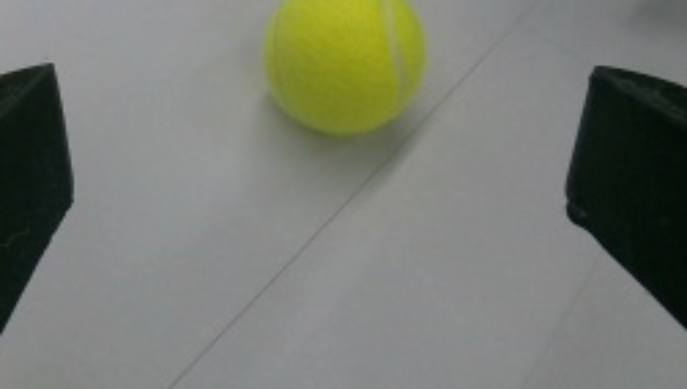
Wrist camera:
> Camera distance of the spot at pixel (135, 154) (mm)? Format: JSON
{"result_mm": 246}
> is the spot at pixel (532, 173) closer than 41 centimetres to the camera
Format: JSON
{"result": true}
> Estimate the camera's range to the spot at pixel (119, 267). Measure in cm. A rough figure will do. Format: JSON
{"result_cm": 22}
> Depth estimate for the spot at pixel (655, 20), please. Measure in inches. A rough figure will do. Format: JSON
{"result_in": 14}
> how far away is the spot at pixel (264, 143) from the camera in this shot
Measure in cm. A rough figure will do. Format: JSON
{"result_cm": 26}
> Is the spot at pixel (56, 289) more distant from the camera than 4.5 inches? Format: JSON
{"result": true}
